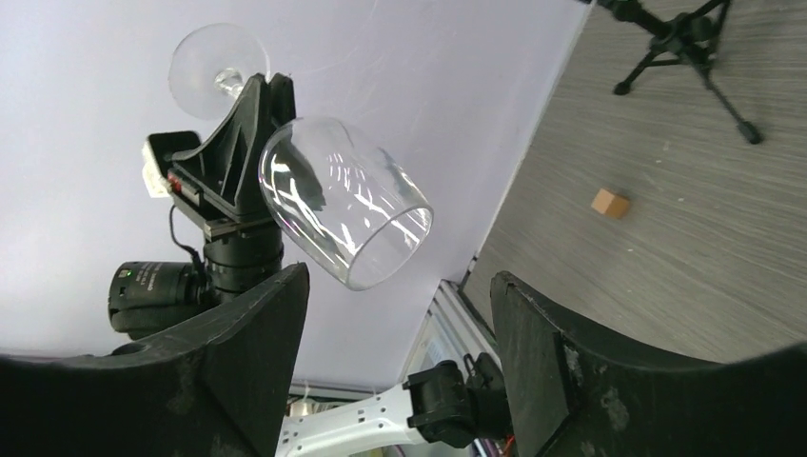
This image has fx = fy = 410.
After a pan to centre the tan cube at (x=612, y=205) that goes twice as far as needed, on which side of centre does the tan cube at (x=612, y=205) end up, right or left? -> Left
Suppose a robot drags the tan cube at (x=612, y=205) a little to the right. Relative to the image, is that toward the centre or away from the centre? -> Away from the centre
